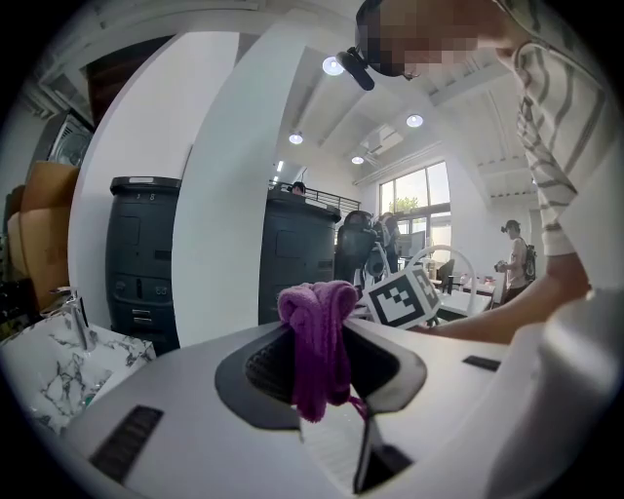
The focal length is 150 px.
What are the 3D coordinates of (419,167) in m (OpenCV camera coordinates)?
(3.820, -2.913, 4.284)

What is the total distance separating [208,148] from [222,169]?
71mm

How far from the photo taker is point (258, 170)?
1.064 ft

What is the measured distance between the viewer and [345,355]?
0.09 meters

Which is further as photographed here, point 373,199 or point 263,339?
point 373,199

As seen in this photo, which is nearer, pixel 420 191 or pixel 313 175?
pixel 420 191

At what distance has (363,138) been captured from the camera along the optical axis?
4.82 metres

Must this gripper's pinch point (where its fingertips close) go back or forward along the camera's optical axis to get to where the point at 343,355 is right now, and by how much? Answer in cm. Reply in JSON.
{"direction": "back", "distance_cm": 2.4}

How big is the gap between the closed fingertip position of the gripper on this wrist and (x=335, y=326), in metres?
0.02

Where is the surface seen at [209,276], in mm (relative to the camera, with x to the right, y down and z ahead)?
(-239, 66, 292)

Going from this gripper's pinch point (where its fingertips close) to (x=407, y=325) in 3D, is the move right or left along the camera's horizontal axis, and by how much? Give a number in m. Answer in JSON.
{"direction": "right", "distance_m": 0.096}

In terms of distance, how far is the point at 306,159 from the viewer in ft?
18.25

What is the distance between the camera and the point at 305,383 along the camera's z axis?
0.270 ft

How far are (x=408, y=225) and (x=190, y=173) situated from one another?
6.21 m

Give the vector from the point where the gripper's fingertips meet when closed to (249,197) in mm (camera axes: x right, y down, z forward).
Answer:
(-161, -171, 211)

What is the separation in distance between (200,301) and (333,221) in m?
0.75

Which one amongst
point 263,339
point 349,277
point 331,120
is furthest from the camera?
point 331,120

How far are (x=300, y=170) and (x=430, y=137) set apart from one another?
5035 millimetres

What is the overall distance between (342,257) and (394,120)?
560.6 cm

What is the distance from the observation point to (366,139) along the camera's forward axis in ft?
15.26

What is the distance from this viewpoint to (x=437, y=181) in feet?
12.68

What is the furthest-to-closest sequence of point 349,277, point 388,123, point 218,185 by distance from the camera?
point 388,123
point 349,277
point 218,185

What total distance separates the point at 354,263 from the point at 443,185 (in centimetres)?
505.0

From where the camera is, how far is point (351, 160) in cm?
590.6

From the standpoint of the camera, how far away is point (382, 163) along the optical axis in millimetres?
5286

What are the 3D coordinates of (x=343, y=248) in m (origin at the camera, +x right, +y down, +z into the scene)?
(0.240, 0.005, 1.185)

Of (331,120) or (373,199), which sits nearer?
(331,120)
